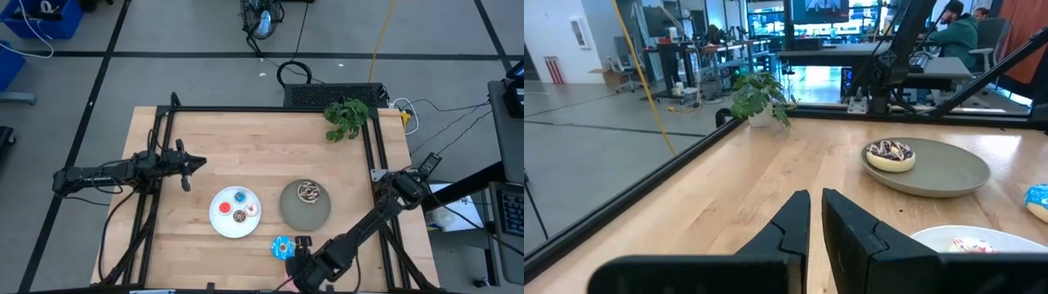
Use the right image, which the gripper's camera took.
Relative to the gripper, the grey plate near (933, 171) is on the right.
The grey plate near (933, 171) lies ahead of the gripper tips, along the gripper axis, by 30 cm.
